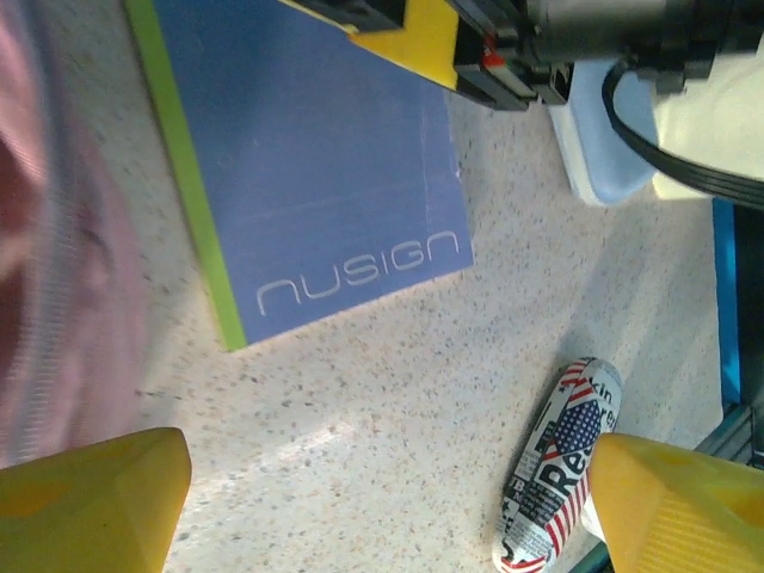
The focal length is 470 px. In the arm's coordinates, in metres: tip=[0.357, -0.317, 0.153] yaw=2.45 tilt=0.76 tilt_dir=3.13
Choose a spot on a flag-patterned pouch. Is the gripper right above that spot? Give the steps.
Flag-patterned pouch: pixel (561, 467)
Where the gripper would land: (207, 356)
Gap right in the picture ≈ 0.210 m
Gap up in the picture ≈ -0.088 m
Picture right, in the arm's axes = (cos(yaw), sin(yaw)) = (cos(2.45), sin(2.45)) = (-0.770, 0.638)
Picture up, in the arm's axes = (-sin(yaw), cos(yaw)) = (-0.638, -0.770)
Move = gap right × picture right + gap up × picture up = 0.210 × (-0.770, 0.638) + (-0.088) × (-0.638, -0.770) = (-0.106, 0.202) m
Target = tip + move = (0.357, -0.317) + (-0.106, 0.202) = (0.251, -0.115) m
Distance to move = √((-0.106)² + 0.202²) = 0.228 m
Lined up (within 0.02 m)? 0.228 ≥ 0.02, so no
